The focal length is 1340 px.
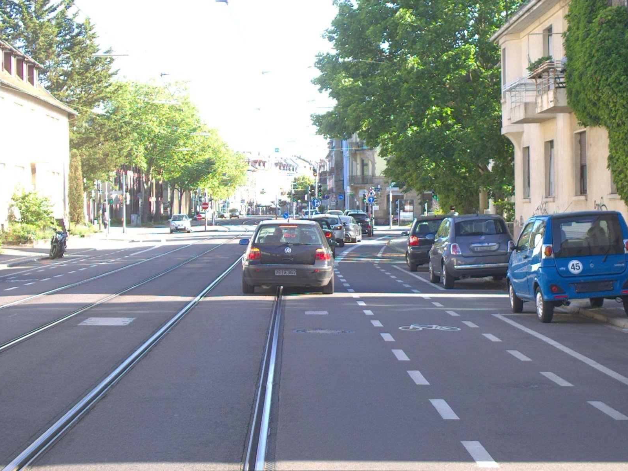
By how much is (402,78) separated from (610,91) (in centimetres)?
1874

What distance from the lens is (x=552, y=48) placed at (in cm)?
3708

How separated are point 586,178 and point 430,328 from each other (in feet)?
52.8

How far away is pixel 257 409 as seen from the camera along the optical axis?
1061cm

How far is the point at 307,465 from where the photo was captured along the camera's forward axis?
8.10m

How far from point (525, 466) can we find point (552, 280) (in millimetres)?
10688

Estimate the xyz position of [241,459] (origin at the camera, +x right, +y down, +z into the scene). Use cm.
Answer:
(-46, 140, 846)

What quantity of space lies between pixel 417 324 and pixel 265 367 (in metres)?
5.22

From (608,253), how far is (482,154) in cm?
2397

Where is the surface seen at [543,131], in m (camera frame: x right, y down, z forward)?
(6.58, -2.96, 38.62)

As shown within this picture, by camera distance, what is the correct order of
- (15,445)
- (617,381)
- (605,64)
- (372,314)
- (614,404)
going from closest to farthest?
(15,445)
(614,404)
(617,381)
(372,314)
(605,64)

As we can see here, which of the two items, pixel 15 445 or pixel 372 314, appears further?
pixel 372 314

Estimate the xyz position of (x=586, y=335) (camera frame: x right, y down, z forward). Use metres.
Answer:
(3.44, 1.26, 16.98)

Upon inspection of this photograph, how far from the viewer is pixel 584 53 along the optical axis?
97.8 feet

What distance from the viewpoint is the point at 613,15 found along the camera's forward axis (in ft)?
87.6

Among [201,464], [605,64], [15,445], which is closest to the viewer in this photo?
[201,464]

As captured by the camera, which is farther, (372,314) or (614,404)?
(372,314)

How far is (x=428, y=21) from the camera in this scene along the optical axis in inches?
1712

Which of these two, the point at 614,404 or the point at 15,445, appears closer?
the point at 15,445

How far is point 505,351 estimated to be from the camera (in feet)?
49.4

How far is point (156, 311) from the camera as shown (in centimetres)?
2045

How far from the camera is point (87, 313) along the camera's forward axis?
20418 millimetres

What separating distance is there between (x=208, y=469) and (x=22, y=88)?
58889 mm
